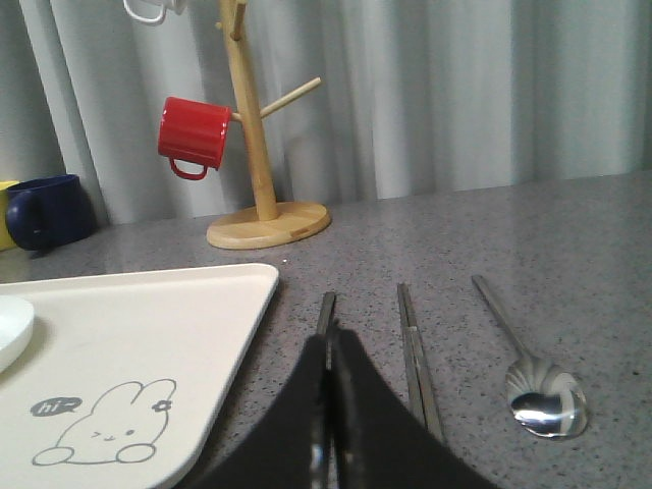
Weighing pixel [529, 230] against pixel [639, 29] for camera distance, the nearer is pixel [529, 230].
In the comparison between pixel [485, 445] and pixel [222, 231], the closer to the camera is pixel [485, 445].
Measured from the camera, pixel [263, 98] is 648 millimetres away.
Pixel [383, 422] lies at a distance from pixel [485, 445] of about 189 millimetres.
